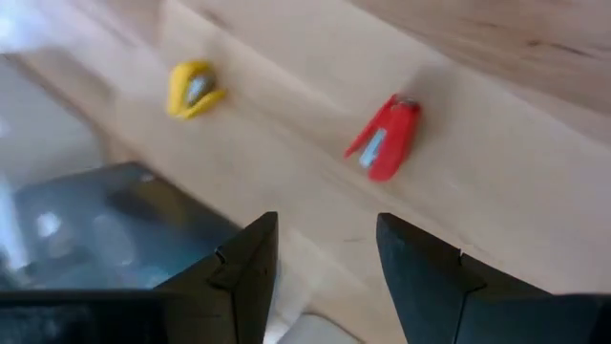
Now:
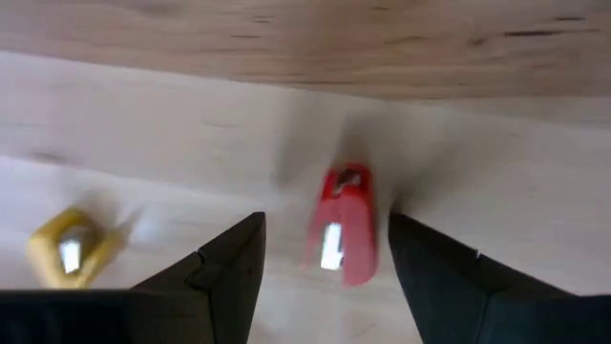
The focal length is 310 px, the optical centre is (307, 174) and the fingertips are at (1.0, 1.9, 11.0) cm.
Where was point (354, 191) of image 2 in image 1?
[405, 113]
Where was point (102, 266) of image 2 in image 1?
[206, 108]
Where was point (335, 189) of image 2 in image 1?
[394, 108]
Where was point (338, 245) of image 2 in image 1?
[375, 148]
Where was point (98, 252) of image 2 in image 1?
[210, 97]
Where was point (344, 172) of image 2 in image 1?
[403, 101]
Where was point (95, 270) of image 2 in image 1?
[203, 108]
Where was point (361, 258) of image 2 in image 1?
[388, 163]
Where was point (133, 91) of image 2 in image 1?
out of view
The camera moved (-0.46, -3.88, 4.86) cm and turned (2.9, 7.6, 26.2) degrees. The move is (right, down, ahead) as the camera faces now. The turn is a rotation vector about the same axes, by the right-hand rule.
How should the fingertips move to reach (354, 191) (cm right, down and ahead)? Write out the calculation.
Same point in image 1: (405, 113)
Lens distortion: small
With the camera's turn undone = (405, 113) rotated by (-2.9, -7.6, -26.2) degrees = (330, 104)
Parallax in y = 104 - 191 = -87 px
Pixels from centre = 104 - 174 = -70 px
Depth = (focal length · move down - pixels from centre · move ahead) / parallax = (310 · (-3.88) - (-70) · 4.86) / (-87) = (-1202.8 - (-340.2)) / (-87) = -862.6 / (-87) = 9.9 cm
Right of the camera = (x - centre x) · depth / focal length = (354 - 307) · 9.9 / 310 = 1.5 cm
Down from the camera = (y - centre y) · depth / focal length = (191 - 174) · 9.9 / 310 = 0.5 cm
Offset = (right, down, depth) - fingertips = (1.5, 0.5, 9.9) - (1.0, 1.9, 11.0) = (0.5, -1.4, -1.1) cm
Would closing now pinch that exact spot? maybe
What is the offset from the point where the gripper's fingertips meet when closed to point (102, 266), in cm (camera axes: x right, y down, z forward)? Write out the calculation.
Same point in image 1: (206, 108)
Lens distortion: small
With the camera's turn undone = (206, 108) rotated by (-2.9, -7.6, -26.2) degrees = (144, 184)
Parallax in y = 184 - 266 = -82 px
Pixels from centre = 184 - 174 = 10 px
Depth = (focal length · move down - pixels from centre · move ahead) / parallax = (310 · (-3.88) - 10 · 4.86) / (-82) = (-1202.8 - 48.6) / (-82) = -1251.4 / (-82) = 15.3 cm
Right of the camera = (x - centre x) · depth / focal length = (102 - 307) · 15.3 / 310 = -10.1 cm
Down from the camera = (y - centre y) · depth / focal length = (266 - 174) · 15.3 / 310 = 4.5 cm
Offset = (right, down, depth) - fingertips = (-10.1, 4.5, 15.3) - (1.0, 1.9, 11.0) = (-11.1, 2.6, 4.3) cm
Would closing now pinch that exact spot? no
